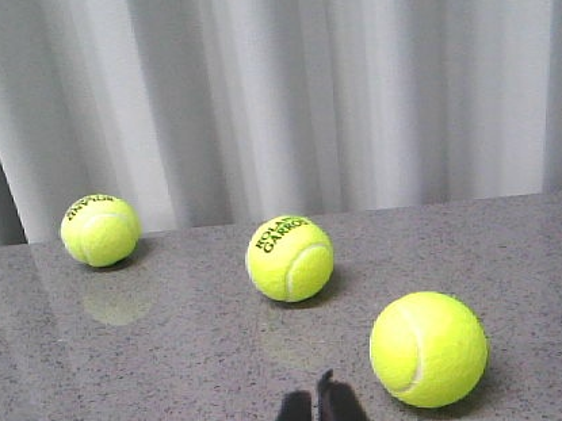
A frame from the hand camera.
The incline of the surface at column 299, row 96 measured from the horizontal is 89°.
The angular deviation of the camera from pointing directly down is 69°.
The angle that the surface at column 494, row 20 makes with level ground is 90°.
